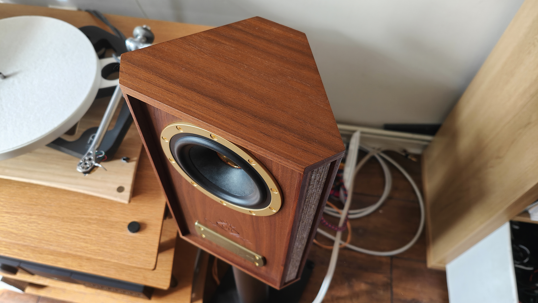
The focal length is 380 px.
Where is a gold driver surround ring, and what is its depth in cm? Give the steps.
Position in the image: (236, 150)
Edge pixels: (164, 127), (281, 205)
Apparent size = sqrt((281 - 164)^2 + (205 - 127)^2) = 141 px
True size: about 15.5 cm
Depth = focal length * true size / apparent size = 380 * 15.5 / 141 = 41.8 cm
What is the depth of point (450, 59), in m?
0.851
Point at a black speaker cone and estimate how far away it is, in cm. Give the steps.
Position in the image: (219, 170)
Edge pixels: (171, 139), (269, 203)
Apparent size = sqrt((269 - 171)^2 + (203 - 139)^2) = 117 px
True size: about 15.1 cm
Depth = focal length * true size / apparent size = 380 * 15.1 / 117 = 49.0 cm
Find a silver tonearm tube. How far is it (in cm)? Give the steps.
Position in the image: (114, 102)
Edge pixels: (84, 175), (145, 25)
Apparent size = sqrt((145 - 84)^2 + (175 - 25)^2) = 162 px
True size: about 25.5 cm
Depth = focal length * true size / apparent size = 380 * 25.5 / 162 = 59.8 cm
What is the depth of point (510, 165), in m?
0.681
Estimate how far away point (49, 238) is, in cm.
64.6
